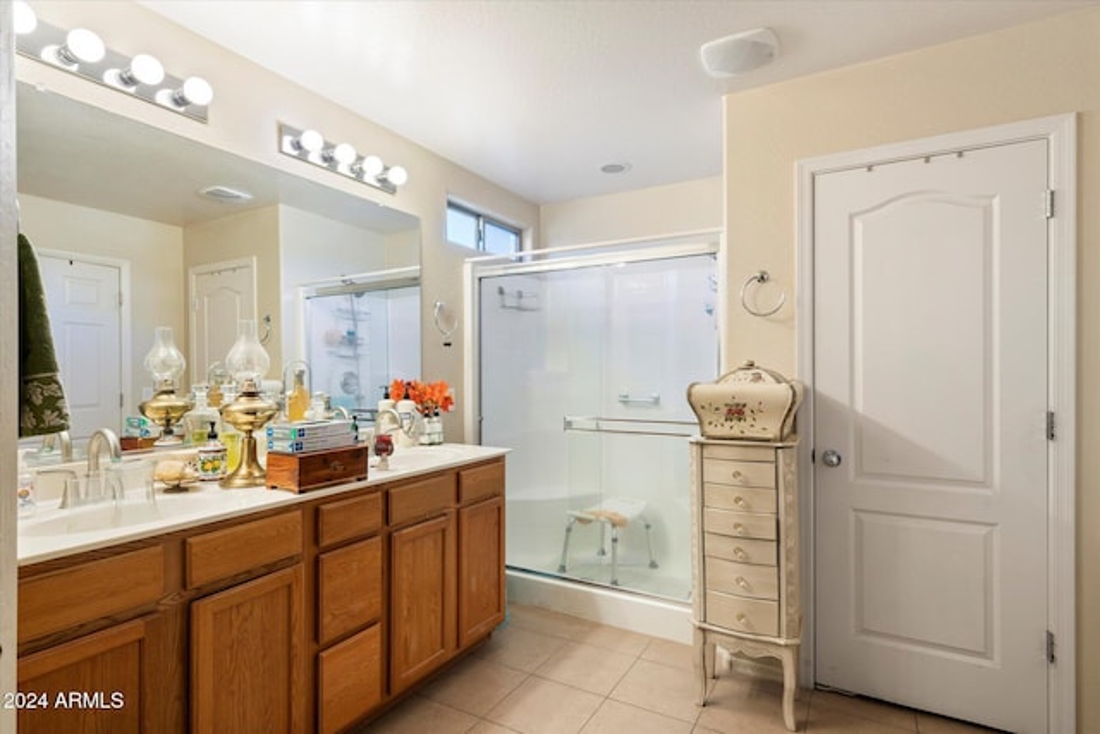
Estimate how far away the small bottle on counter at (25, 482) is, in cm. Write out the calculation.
Edge pixels: (23, 449), (23, 516)
Physical span ≈ 16.8 cm
Apparent span = 516 - 449 = 67 px
Focal length ≈ 540 px
Depth = focal length × physical span / apparent span = 540 × 16.8 / 67 = 135.4 cm
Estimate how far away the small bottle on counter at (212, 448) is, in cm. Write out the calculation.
Edge pixels: (212, 421), (212, 481)
Physical span ≈ 19.6 cm
Apparent span = 481 - 421 = 60 px
Depth = focal length × physical span / apparent span = 540 × 19.6 / 60 = 176.4 cm
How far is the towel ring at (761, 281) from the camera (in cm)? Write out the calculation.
Edge pixels: (747, 278), (776, 314)
Physical span ≈ 19.1 cm
Apparent span = √((776 - 747)² + (314 - 278)²) = 46 px
Depth = focal length × physical span / apparent span = 540 × 19.1 / 46 = 224.2 cm
